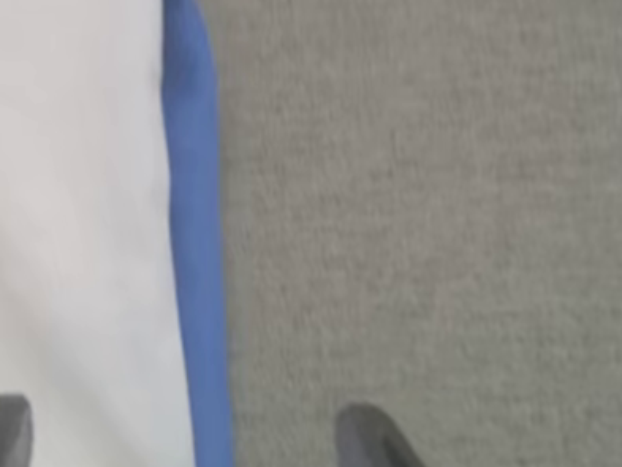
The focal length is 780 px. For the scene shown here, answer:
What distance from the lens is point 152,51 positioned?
15.1 cm

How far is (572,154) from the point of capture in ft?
0.573

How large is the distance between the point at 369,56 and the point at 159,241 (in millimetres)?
70

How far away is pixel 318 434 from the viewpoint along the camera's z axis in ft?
0.500

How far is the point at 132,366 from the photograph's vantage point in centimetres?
13.5

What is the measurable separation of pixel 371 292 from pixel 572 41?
7.0cm

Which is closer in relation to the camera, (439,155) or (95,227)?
(95,227)

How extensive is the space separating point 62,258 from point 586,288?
0.328 ft

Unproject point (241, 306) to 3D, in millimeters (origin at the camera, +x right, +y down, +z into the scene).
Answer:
(-14, 15, 161)

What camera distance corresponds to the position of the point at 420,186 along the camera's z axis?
6.75 inches

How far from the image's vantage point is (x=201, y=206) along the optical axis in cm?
16.2

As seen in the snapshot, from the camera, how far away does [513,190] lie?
171mm

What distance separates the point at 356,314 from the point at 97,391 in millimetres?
55

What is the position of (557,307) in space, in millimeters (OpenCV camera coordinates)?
(47, 15, 162)

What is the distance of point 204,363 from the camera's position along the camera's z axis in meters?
0.151

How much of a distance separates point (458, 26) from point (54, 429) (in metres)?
0.123

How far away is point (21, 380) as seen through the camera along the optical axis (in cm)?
13.4

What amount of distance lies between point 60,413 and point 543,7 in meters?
0.135

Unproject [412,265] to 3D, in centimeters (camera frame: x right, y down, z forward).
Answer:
(2.0, 0.7, 16.5)
